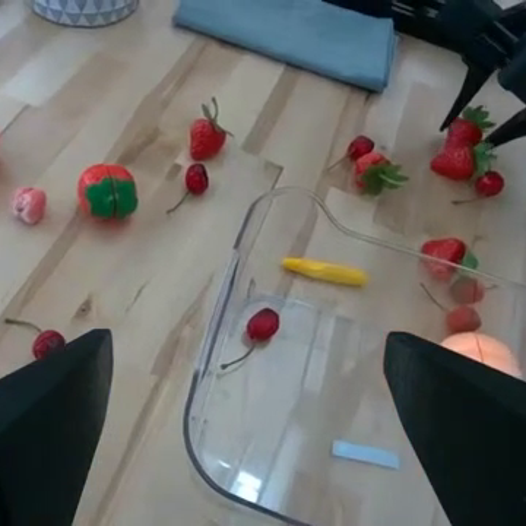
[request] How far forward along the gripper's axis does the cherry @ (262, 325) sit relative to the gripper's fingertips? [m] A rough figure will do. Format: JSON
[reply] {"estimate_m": 0.20}
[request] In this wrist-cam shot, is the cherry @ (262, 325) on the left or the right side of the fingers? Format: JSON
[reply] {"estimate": "right"}
